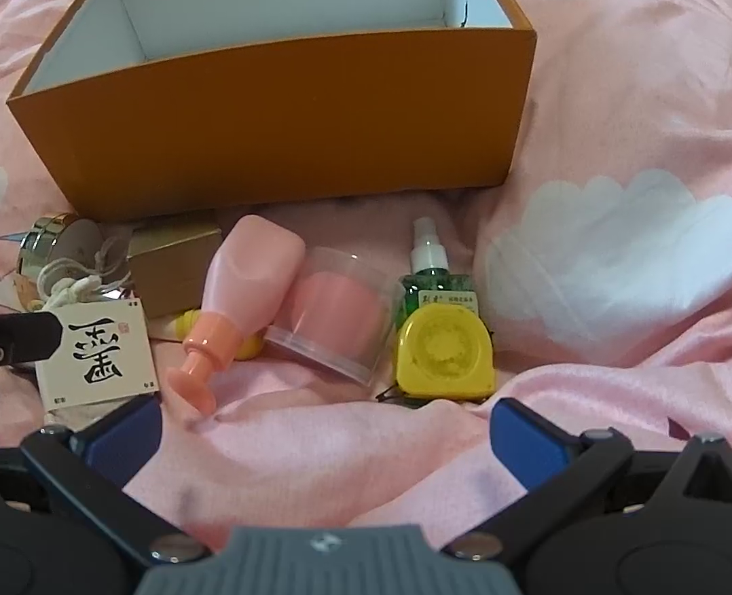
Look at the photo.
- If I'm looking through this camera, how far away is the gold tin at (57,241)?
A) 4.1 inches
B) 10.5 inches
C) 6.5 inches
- B) 10.5 inches
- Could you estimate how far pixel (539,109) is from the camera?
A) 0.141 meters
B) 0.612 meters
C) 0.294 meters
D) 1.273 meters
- C) 0.294 meters
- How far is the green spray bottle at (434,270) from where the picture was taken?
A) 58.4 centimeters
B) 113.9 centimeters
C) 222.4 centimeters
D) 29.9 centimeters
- D) 29.9 centimeters
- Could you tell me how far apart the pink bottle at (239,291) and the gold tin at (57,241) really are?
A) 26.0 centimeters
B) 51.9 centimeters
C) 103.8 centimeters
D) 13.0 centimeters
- D) 13.0 centimeters
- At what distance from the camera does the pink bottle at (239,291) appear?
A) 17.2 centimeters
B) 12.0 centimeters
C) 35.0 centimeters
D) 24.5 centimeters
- D) 24.5 centimeters
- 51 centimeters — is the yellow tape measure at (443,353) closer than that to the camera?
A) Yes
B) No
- A) Yes
